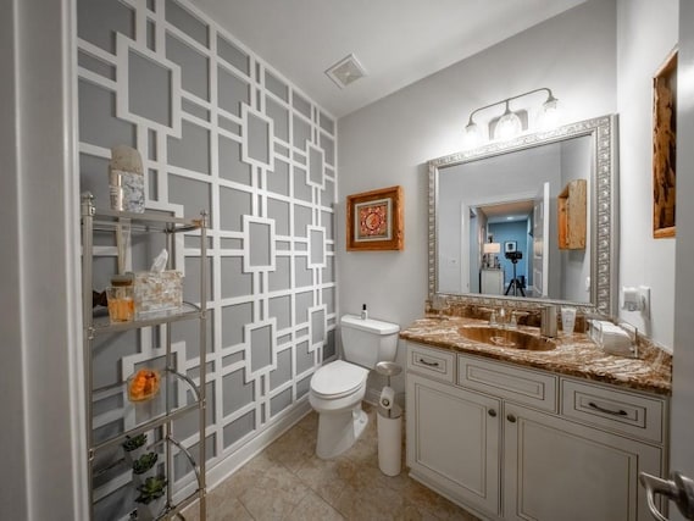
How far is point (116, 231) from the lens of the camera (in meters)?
0.96

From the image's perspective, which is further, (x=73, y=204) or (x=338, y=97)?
(x=338, y=97)

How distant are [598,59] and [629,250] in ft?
3.20

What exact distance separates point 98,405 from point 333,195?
1.98 m

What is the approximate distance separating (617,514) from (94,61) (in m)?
2.54

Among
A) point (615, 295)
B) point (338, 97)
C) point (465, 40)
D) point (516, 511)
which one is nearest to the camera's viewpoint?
point (516, 511)

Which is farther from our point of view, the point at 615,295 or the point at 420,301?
the point at 420,301

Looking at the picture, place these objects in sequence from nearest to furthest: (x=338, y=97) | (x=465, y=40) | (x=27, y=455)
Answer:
1. (x=27, y=455)
2. (x=465, y=40)
3. (x=338, y=97)

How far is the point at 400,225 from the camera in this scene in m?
1.95

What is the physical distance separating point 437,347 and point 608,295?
87 cm

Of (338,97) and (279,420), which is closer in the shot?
(279,420)

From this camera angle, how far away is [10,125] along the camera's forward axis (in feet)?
1.04

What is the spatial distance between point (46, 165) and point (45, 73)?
0.13m

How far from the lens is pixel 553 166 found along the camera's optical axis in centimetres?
147

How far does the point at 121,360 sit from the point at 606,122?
97.6 inches

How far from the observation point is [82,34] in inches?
34.8

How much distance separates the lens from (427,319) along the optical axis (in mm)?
1728

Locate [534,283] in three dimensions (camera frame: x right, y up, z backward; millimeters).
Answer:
(1062, -133, -1526)

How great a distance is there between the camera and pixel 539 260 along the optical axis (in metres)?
1.51

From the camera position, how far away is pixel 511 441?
111 cm

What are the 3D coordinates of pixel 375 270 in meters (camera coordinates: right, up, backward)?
(0.21, -0.08, -2.12)

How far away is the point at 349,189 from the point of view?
224 cm

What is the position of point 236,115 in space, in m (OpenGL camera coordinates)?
(-0.66, 0.85, -1.44)
